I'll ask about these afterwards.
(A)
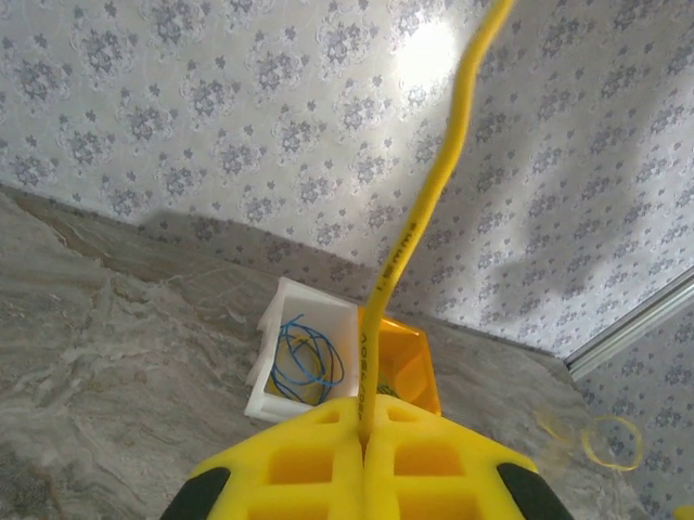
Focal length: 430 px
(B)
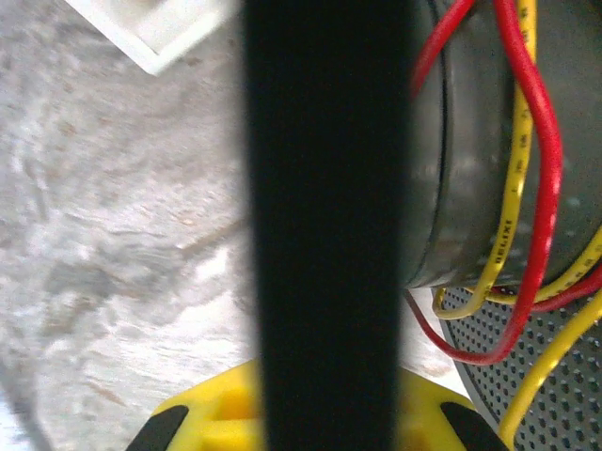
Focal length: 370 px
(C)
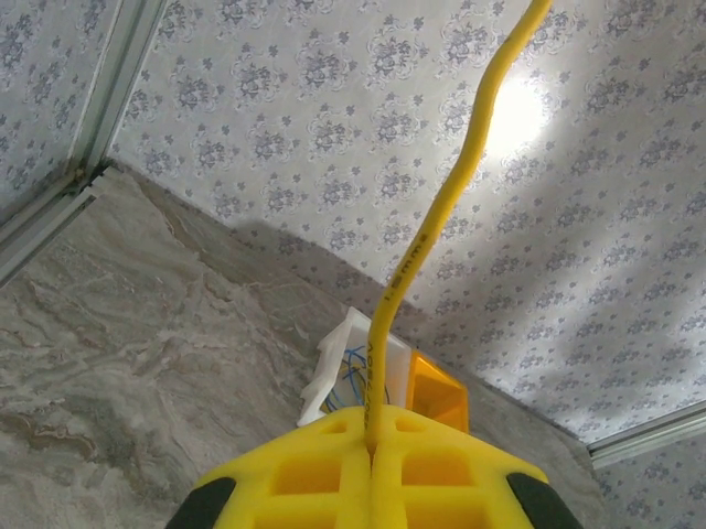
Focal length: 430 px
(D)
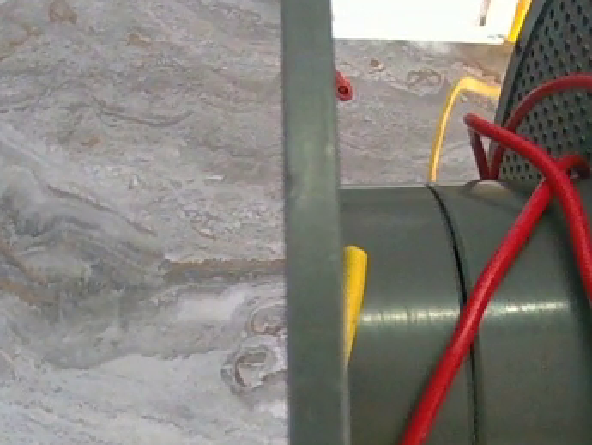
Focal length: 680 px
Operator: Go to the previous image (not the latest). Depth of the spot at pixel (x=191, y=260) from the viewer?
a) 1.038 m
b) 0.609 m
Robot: b)
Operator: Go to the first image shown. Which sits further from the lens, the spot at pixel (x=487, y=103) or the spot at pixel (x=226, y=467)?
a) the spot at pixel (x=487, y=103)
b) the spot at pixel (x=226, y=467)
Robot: a)
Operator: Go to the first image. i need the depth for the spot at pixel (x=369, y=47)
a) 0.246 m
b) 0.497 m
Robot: b)
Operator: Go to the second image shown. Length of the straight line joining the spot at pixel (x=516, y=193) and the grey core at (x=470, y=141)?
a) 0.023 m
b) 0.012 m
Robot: b)
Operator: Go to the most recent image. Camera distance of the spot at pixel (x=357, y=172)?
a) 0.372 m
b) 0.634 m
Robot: a)
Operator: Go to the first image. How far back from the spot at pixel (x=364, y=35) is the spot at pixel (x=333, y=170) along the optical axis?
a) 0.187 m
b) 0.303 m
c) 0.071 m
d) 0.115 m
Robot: d)
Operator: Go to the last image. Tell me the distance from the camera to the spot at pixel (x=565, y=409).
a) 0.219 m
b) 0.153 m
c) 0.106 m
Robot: c)
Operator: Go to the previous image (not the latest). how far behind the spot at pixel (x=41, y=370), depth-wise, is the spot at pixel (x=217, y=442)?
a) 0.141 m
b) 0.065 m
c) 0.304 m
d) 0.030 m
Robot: b)
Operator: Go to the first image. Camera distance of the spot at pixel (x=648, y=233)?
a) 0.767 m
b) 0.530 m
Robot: a)
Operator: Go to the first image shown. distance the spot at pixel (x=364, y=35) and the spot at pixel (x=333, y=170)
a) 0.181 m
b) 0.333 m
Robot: a)
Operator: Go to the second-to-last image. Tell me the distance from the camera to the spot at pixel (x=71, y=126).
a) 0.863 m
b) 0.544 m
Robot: b)
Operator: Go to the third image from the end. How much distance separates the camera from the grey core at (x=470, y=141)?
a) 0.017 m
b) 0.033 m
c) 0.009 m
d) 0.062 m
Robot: d)
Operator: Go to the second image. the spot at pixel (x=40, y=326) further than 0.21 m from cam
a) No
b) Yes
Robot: b)
